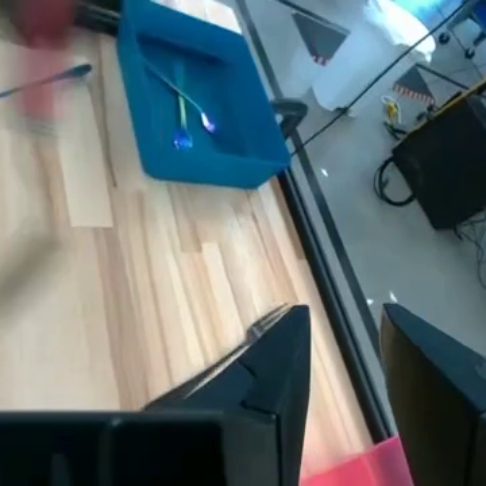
1. sideways offset the blue tray near (235, 159) vs gripper
Measure in cm.
Left 9.9 centimetres.
2. how far till the fingertips are even with the blue tray near (235, 159)
Measure in cm.
Approximately 43.6 centimetres.
